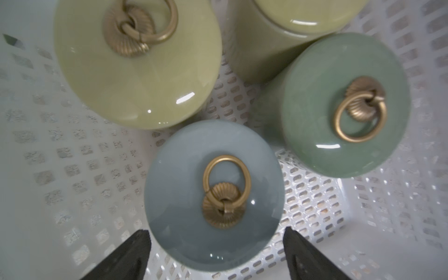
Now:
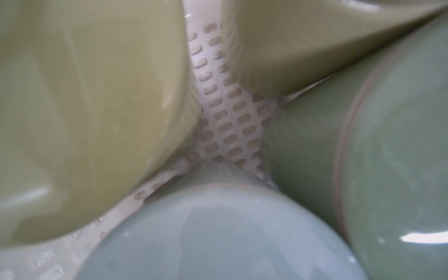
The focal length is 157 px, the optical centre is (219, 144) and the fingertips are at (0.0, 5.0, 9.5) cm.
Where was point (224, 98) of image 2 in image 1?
[224, 83]
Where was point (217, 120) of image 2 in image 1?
[219, 98]
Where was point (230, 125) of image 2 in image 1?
[228, 102]
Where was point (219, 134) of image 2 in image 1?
[221, 108]
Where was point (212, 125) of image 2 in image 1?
[216, 102]
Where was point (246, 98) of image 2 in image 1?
[240, 84]
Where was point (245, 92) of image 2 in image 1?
[239, 80]
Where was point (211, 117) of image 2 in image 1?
[215, 96]
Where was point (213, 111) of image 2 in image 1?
[217, 92]
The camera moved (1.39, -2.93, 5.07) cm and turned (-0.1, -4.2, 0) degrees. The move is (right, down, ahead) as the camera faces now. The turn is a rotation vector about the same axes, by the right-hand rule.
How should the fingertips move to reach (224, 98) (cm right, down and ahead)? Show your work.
Same point in image 1: (224, 83)
Lens distortion: small, but non-square pixels can throw off triangulation
Depth by eye ≈ 11.6 cm
Right of the camera ≈ 0.4 cm
Down from the camera ≈ -3.2 cm
Offset = (right, down, depth) - fingertips = (0.4, -3.2, 11.6) - (0.0, 5.0, 9.5) = (0.4, -8.2, 2.1) cm
Between the fingers? no
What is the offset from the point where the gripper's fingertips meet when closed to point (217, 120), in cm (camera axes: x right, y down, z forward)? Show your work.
Same point in image 1: (219, 98)
Lens distortion: small, but non-square pixels can throw off triangulation
Depth by eye ≈ 11.6 cm
Right of the camera = (x - centre x) * depth / focal length = (217 - 219) * 11.6 / 157 = -0.1 cm
Down from the camera = (y - centre y) * depth / focal length = (120 - 144) * 11.6 / 157 = -1.8 cm
Offset = (right, down, depth) - fingertips = (-0.1, -1.8, 11.6) - (0.0, 5.0, 9.5) = (-0.1, -6.8, 2.1) cm
Between the fingers? no
